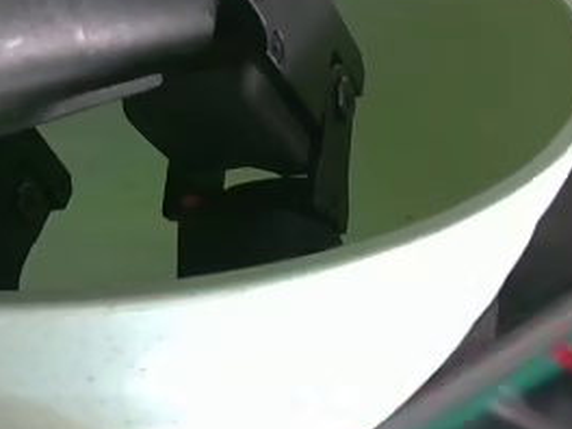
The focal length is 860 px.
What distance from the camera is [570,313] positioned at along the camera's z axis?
11.392 ft

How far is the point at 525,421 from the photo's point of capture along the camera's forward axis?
143.74 inches

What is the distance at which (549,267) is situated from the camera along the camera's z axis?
3.787 m

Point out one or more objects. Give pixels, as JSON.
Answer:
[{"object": "bowl", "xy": [438, 89]}]

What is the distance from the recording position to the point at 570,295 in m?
3.567

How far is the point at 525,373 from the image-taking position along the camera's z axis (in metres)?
3.634

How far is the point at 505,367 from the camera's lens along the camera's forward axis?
11.995 ft
